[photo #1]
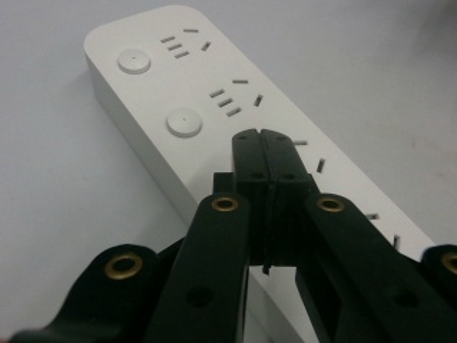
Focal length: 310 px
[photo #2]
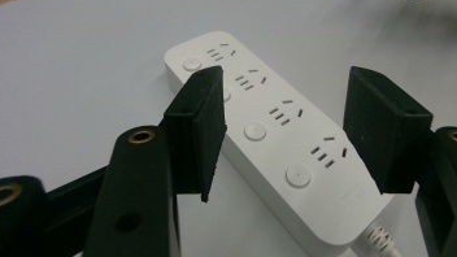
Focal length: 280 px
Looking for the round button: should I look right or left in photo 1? left
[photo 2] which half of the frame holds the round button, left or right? right
